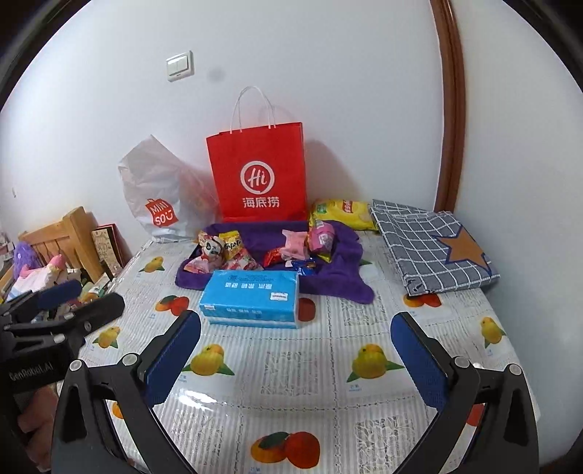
Considering only the image's vertical axis, to reach the red paper bag at (x=258, y=167), which way does the blue tissue pack need to move? Answer in JSON. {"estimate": "up"}
Tell me whether the red paper bag at (x=258, y=167) has to head closer to the camera or farther from the camera to reach the blue tissue pack. Answer in JSON. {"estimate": "closer"}
Could you work out how the red paper bag at (x=258, y=167) must move to reach the white plastic bag at (x=168, y=198), in terms of the camera's left/right, up/down and forward/back? (Unit: millimeters) Use signs: + is left and up and forward. Answer in JSON. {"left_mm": 234, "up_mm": -62, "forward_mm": -1}
in this photo, which way does the purple towel at (x=339, y=279) have to slide to end up at the blue tissue pack: right or left? Answer in JSON. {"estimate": "left"}
which way does the yellow chip bag at (x=233, y=242) need to move to get to the purple towel at (x=339, y=279)? left or right? Answer in JSON. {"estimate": "right"}
Would the blue tissue pack turn out too wide for fingers spreading to 200 mm? Answer in JSON. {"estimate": false}
